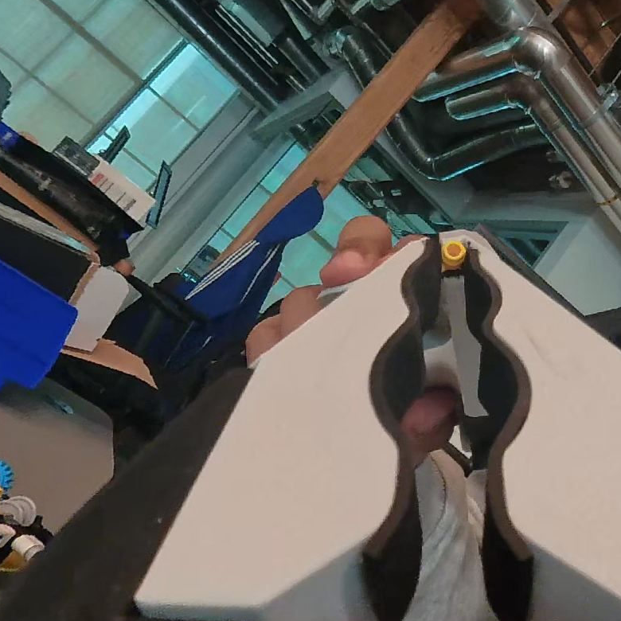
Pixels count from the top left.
Not the pixel distance, the real one: how far is pixel (x=310, y=617) from pixel (x=107, y=168)? (in cm) -> 291.2 centimeters
Not the pixel distance, the real one: how far is pixel (x=24, y=555) from pixel (x=500, y=293)? (in cm) -> 31.3 centimeters
Not the pixel distance, the real one: how far is pixel (x=560, y=84) from pixel (x=480, y=482)? (in cm) -> 271.6 centimeters
Between pixel (x=107, y=168) and pixel (x=24, y=555), what's closest to the camera? -> pixel (x=24, y=555)
Estimate the distance from the camera to pixel (x=560, y=84). (in cm) -> 262.4 centimeters
Is the distance from the camera to pixel (x=500, y=293) greater than the distance to pixel (x=480, y=482)? -> no
Give the depth of pixel (x=520, y=435) relative to the camera. (in cm) -> 8.0 centimeters
Depth of pixel (x=310, y=617) from the viewer? (in cm) -> 6.7 centimeters
